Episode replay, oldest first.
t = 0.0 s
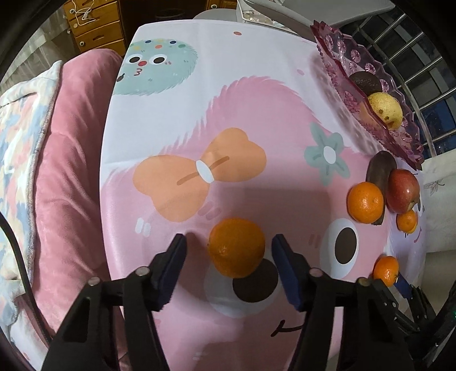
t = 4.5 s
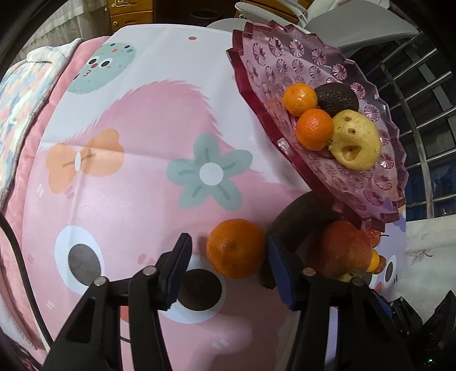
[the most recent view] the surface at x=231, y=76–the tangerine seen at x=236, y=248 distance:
7.6 inches.
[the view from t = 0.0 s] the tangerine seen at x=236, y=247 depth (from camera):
4.0 inches.
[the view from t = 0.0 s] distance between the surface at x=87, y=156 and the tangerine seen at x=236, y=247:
14.7 inches.
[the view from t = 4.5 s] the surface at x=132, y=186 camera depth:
5.4 inches.
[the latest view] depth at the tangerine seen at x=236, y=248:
4.5 inches.
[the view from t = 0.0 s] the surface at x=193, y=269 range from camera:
5.0 inches.
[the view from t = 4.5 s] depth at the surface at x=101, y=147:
5.3 inches.
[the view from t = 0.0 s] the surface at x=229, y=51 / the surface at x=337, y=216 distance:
9.3 inches.
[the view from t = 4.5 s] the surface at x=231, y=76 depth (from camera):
7.2 inches.
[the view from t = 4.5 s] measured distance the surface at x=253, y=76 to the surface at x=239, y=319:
9.0 inches.
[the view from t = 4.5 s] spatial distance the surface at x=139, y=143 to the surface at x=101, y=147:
1.7 inches.
